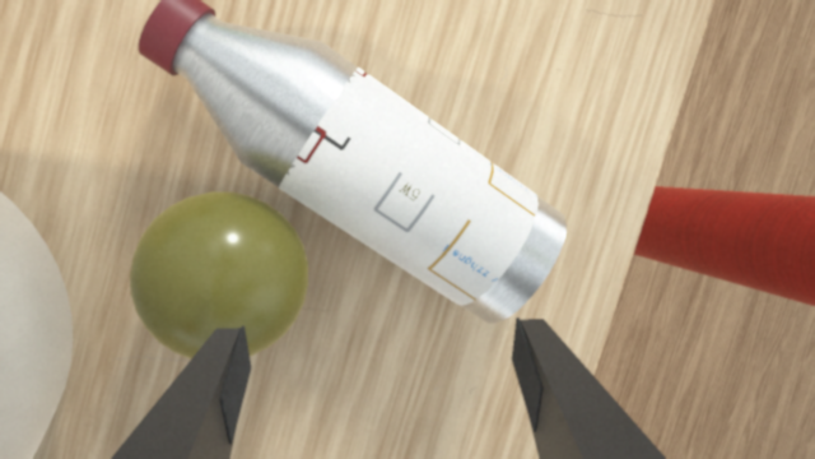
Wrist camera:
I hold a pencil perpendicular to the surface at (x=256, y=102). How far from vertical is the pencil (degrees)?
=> 28
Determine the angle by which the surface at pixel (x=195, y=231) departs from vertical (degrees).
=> 51
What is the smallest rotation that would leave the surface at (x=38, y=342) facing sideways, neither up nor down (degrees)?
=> 10
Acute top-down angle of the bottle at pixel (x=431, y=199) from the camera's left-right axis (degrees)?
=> 34
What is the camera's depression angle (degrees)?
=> 79
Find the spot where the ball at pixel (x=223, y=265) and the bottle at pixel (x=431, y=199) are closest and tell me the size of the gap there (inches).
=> 0.3
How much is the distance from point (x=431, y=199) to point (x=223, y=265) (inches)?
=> 3.0
